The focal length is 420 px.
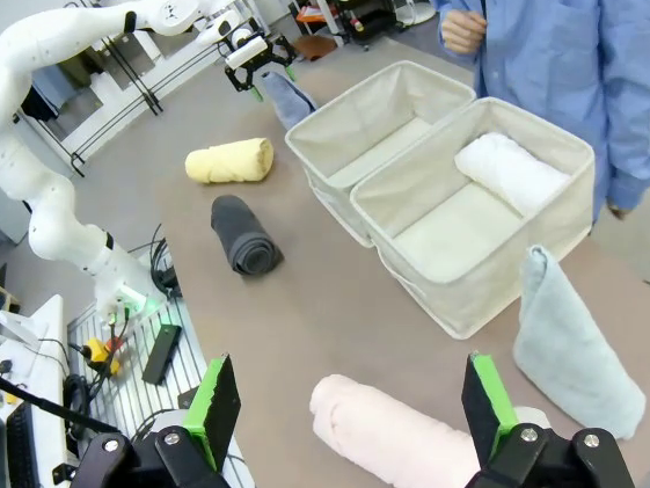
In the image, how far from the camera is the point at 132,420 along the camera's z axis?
84.4 cm

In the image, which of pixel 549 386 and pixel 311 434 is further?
pixel 311 434

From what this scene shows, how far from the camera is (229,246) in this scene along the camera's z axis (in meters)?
0.716

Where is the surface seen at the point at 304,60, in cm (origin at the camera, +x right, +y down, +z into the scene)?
(-18.0, -150.5, 324.6)

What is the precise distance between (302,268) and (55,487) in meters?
0.794

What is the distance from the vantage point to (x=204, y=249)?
85.8 cm

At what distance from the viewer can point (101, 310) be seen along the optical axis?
0.988m

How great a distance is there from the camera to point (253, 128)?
1081mm

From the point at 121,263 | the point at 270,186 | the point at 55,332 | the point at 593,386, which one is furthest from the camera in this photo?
the point at 55,332

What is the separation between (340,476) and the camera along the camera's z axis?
0.486m

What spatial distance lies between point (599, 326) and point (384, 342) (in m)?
0.299

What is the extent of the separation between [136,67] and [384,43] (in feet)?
8.302

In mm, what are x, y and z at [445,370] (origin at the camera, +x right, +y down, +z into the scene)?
(156, 165, 517)

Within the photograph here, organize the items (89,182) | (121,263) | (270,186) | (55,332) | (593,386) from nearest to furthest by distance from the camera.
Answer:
(593,386)
(270,186)
(121,263)
(55,332)
(89,182)

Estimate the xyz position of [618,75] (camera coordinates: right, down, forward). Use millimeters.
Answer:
(419, -246, 468)

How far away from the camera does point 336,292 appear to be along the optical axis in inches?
26.03

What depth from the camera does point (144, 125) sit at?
3827 millimetres

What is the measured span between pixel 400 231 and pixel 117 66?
4.129 meters

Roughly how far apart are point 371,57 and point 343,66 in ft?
0.710

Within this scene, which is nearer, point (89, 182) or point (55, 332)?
point (55, 332)

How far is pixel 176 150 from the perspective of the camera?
10.351 ft

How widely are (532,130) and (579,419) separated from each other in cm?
39.9

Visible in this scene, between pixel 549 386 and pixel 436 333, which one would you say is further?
pixel 436 333
